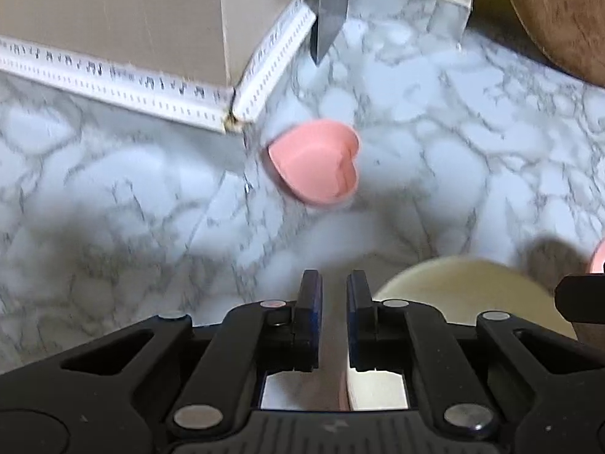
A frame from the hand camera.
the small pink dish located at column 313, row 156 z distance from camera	36.3cm
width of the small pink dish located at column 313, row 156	6.8cm
